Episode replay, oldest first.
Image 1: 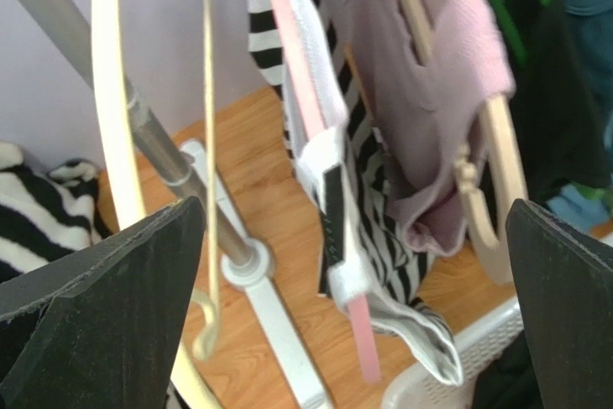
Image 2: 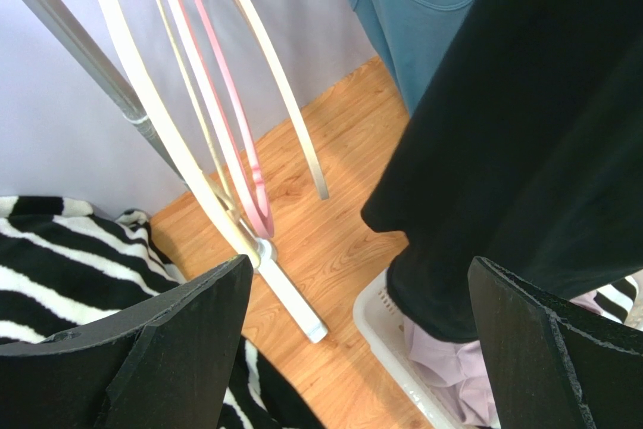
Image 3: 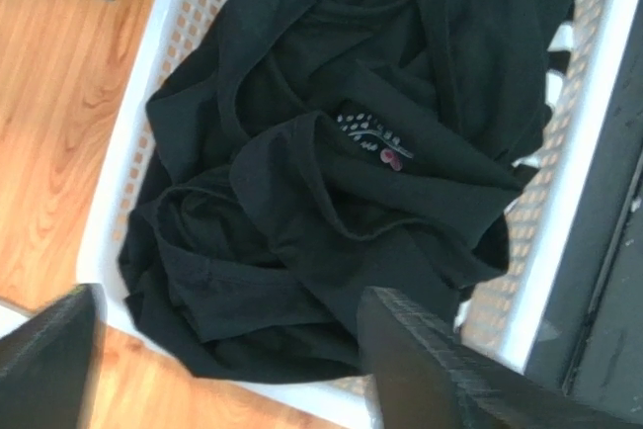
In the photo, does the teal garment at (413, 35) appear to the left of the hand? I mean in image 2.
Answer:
No
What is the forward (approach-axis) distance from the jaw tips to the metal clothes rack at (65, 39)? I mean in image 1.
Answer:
About 13.3 cm along the axis.
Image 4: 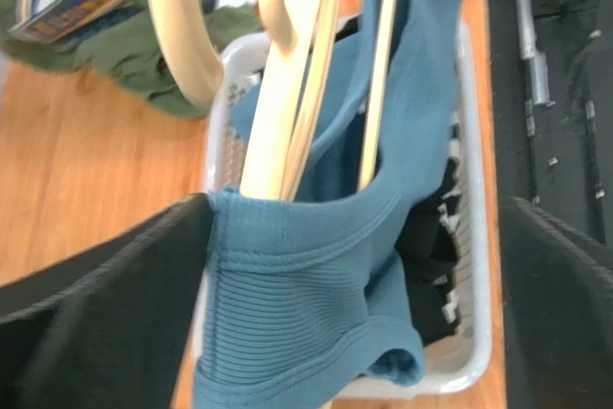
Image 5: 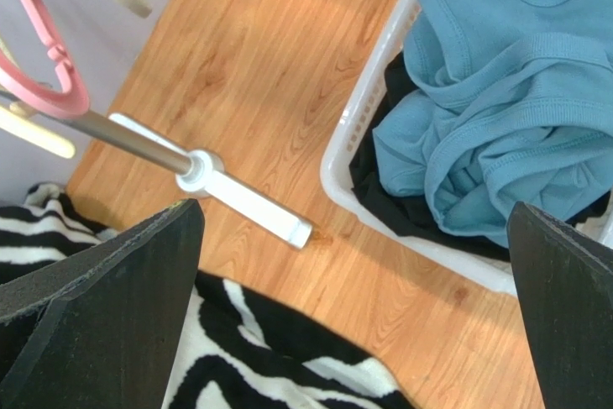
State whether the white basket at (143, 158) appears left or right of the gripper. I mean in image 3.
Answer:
Should be left.
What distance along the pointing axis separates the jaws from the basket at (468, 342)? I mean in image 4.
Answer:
About 7.9 cm.
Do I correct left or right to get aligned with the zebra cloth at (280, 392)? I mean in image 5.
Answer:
I'm going with left.
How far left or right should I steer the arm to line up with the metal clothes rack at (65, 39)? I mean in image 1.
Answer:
It's 14.8 cm to the left.
